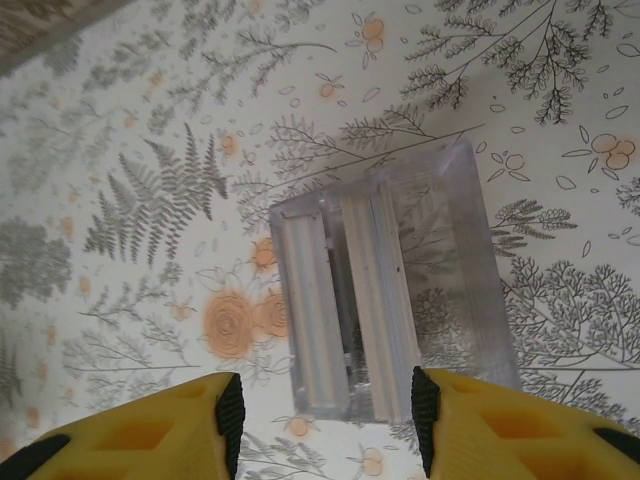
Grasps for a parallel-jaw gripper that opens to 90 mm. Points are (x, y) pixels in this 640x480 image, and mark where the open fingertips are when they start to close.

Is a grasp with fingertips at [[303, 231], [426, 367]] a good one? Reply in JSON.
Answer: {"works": false, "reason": "too_narrow"}

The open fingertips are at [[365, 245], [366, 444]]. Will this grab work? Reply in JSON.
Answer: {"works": false, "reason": "finger_hits_object"}

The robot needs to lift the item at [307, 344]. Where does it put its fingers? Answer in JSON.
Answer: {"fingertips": [[278, 300], [462, 293]]}

